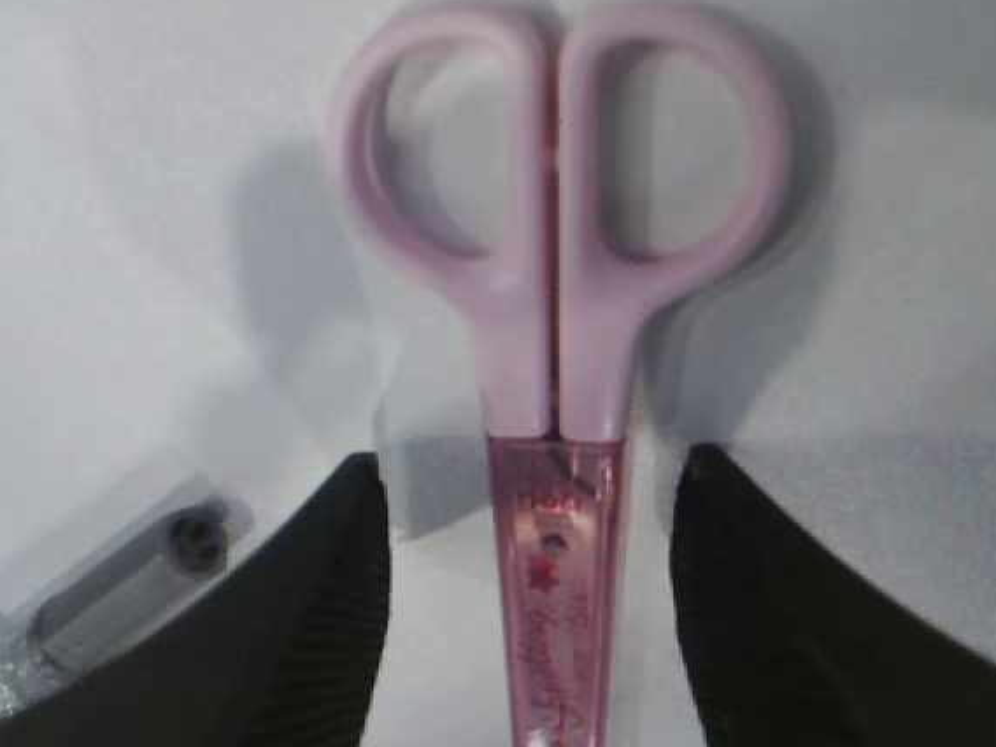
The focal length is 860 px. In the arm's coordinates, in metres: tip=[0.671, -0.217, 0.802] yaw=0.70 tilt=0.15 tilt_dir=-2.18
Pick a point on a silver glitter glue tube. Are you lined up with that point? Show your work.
Silver glitter glue tube: pixel (92, 605)
Going straight down, the gripper lands at: (525, 473)
Gap right in the image: about -0.064 m
Gap up in the image: about -0.023 m
Image right, in the arm's axes = (cos(yaw), sin(yaw)) = (cos(0.70), sin(0.70)) = (0.765, 0.644)
Image up, in the arm's axes = (-sin(yaw), cos(yaw)) = (-0.644, 0.765)
Move = gap right * image right + gap up * image up = -0.064 * (0.765, 0.644) + (-0.023) * (-0.644, 0.765) = (-0.034, -0.059) m
Target = tip + move = (0.671, -0.217) + (-0.034, -0.059) = (0.637, -0.276) m
Distance to move = sqrt((-0.034)^2 + (-0.059)^2) = 0.068 m
Lined up (within 0.02 m)? 0.068 >= 0.02, so no
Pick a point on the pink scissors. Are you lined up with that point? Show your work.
Pink scissors: pixel (558, 307)
Going straight down, the gripper lands at: (525, 473)
Gap right in the image: about 0.003 m
Gap up in the image: about 0.026 m
Image right, in the arm's axes = (cos(yaw), sin(yaw)) = (cos(0.70), sin(0.70)) = (0.765, 0.644)
Image up, in the arm's axes = (-sin(yaw), cos(yaw)) = (-0.644, 0.765)
Move = gap right * image right + gap up * image up = 0.003 * (0.765, 0.644) + 0.026 * (-0.644, 0.765) = (-0.014, 0.022) m
Target = tip + move = (0.671, -0.217) + (-0.014, 0.022) = (0.657, -0.195) m
Distance to move = sqrt((-0.014)^2 + 0.022^2) = 0.026 m
Lined up (within 0.02 m)? 0.026 >= 0.02, so no
